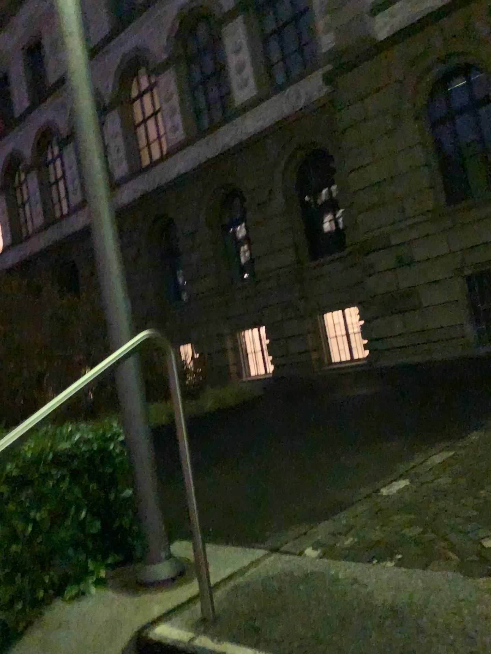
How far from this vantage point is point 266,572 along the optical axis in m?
2.14

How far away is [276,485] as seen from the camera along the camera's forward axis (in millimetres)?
3588

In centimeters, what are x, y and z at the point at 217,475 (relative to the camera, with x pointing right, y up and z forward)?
(-21, -123, 432)

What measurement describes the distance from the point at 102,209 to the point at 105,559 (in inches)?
61.6

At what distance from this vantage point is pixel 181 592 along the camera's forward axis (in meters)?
2.09

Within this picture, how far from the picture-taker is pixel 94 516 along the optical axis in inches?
97.7

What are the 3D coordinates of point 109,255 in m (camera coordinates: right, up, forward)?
(-0.58, 0.28, 2.34)

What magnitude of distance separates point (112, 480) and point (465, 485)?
173 centimetres

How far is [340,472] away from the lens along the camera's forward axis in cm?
356

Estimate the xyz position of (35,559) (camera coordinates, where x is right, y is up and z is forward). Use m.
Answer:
(-0.86, -0.99, 2.25)

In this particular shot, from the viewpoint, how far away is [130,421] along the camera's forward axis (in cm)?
230

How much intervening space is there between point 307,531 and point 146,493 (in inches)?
30.7

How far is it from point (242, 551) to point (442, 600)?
3.21ft

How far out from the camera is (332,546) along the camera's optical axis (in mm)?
2270

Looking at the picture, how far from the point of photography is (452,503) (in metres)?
2.49

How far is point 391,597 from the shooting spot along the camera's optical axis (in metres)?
1.75
